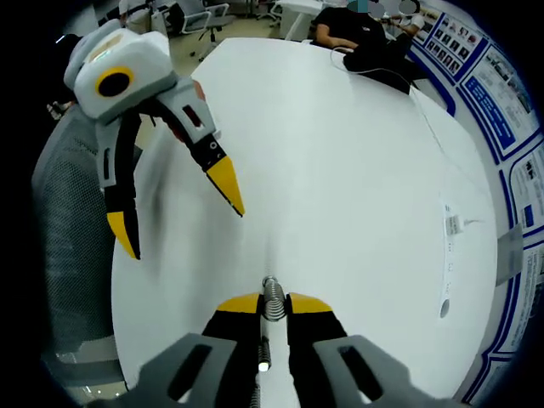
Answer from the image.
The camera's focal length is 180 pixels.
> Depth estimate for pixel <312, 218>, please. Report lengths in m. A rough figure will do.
Approximately 0.22m
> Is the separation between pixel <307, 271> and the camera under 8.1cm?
No
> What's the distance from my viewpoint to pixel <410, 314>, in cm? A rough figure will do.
Approximately 19cm
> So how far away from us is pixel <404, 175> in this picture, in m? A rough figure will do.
Approximately 0.25m
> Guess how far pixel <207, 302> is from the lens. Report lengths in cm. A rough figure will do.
Approximately 18cm
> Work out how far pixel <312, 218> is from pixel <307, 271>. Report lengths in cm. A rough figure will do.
Approximately 6cm
